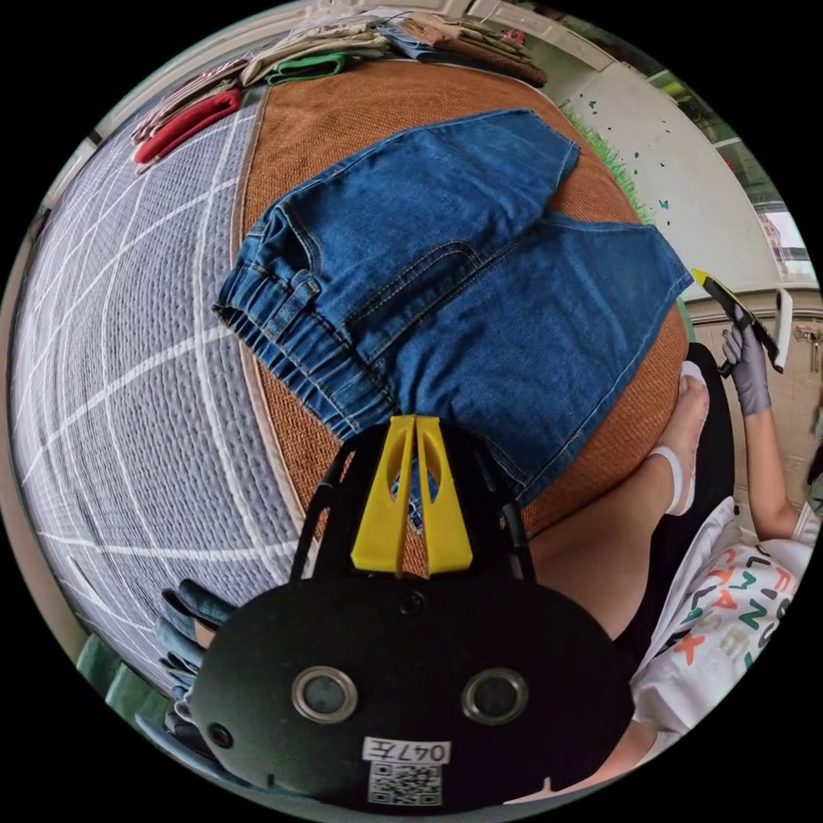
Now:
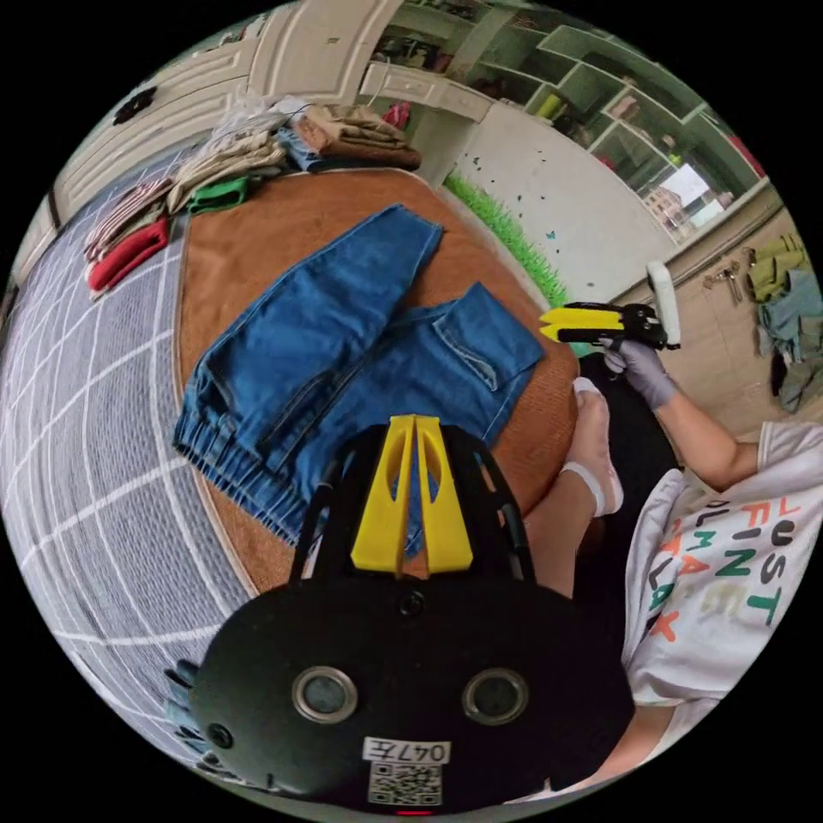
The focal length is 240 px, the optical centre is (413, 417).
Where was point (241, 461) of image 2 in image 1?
[319, 340]
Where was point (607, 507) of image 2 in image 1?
[677, 507]
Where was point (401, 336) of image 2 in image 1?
[546, 237]
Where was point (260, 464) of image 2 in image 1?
[348, 348]
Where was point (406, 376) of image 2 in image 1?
[547, 287]
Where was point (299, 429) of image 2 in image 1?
[412, 311]
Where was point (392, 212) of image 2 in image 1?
[523, 114]
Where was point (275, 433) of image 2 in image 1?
[380, 307]
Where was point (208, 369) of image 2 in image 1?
[285, 212]
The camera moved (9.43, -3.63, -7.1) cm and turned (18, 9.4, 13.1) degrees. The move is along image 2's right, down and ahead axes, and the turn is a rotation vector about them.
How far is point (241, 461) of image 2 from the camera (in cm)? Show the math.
Match in image 1: (319, 340)
Lens distortion: too large to triangulate
Estimated depth ≈ 23.8 cm
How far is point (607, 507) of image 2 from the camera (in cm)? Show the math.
Match in image 1: (677, 507)
Lens distortion: too large to triangulate
Estimated depth ≈ 34.6 cm
